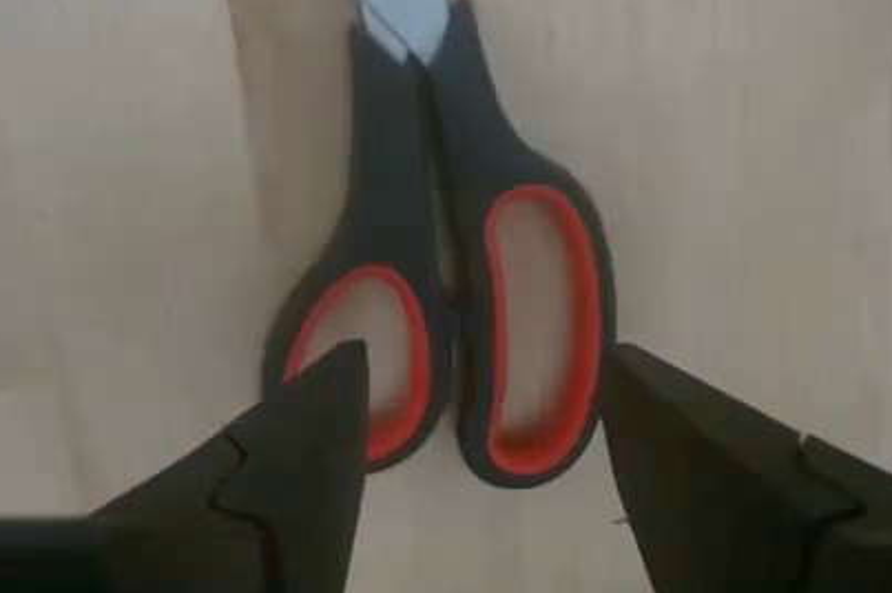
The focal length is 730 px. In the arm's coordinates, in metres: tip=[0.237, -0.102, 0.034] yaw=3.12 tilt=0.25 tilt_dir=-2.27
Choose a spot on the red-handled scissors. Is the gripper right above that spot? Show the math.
Red-handled scissors: pixel (452, 293)
Going straight down, the gripper lands at: (427, 329)
Error right in the picture: about 0.006 m
Error up in the picture: about 0.007 m
Picture right, in the arm's axes = (cos(yaw), sin(yaw)) = (cos(3.12), sin(3.12)) = (-1.000, 0.022)
Picture up, in the arm's axes = (-sin(yaw), cos(yaw)) = (-0.022, -1.000)
Move = error right * picture right + error up * picture up = 0.006 * (-1.000, 0.022) + 0.007 * (-0.022, -1.000) = (-0.006, -0.007) m
Target = tip + move = (0.237, -0.102) + (-0.006, -0.007) = (0.231, -0.109) m
Distance to move = sqrt((-0.006)^2 + (-0.007)^2) = 0.009 m
Lined up (within 0.02 m)? 0.009 < 0.02, so yes
